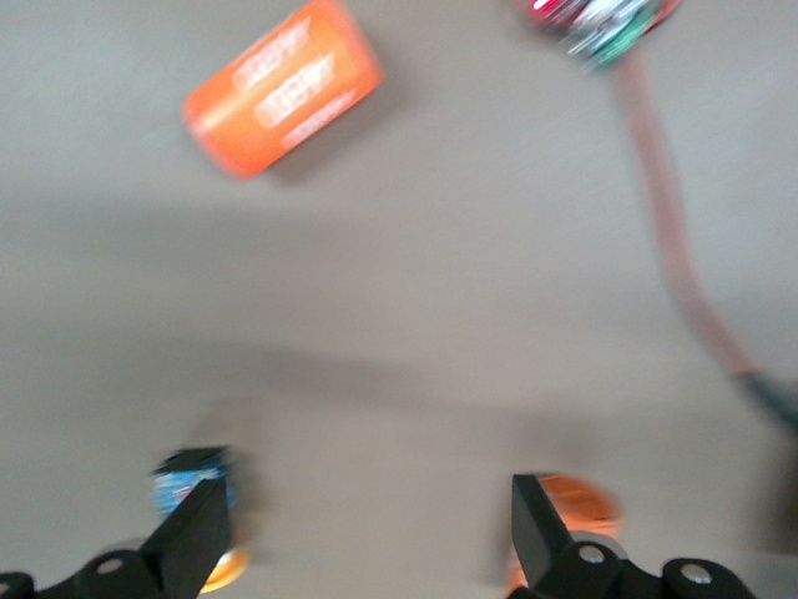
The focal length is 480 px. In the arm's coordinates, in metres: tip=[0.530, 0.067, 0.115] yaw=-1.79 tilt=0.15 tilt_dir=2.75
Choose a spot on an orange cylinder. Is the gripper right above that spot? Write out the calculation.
Orange cylinder: pixel (314, 68)
Where the gripper would land: (390, 361)
Error right in the image ≈ -0.028 m
Error up in the image ≈ 0.152 m
Image right, in the arm's axes = (cos(yaw), sin(yaw)) = (cos(-1.79), sin(-1.79)) = (-0.217, -0.976)
Image up, in the arm's axes = (-sin(yaw), cos(yaw)) = (0.976, -0.217)
Move = error right · image right + error up · image up = -0.028 · (-0.217, -0.976) + 0.152 · (0.976, -0.217) = (0.154, -0.006) m
Target = tip + move = (0.530, 0.067) + (0.154, -0.006) = (0.684, 0.061) m
Length of the move = √(0.154² + (-0.006)²) = 0.154 m
Lined up (within 0.02 m)? 0.154 ≥ 0.02, so no
